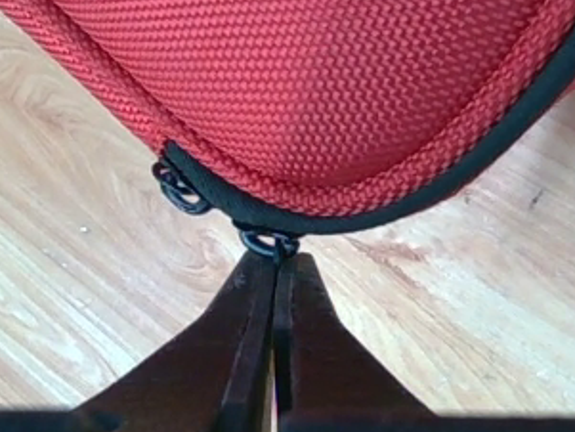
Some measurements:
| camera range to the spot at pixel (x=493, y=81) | 10.1 centimetres. |
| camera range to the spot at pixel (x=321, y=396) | 8.2 centimetres. |
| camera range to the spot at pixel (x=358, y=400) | 8.0 centimetres. |
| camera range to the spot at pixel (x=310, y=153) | 11.8 centimetres. |
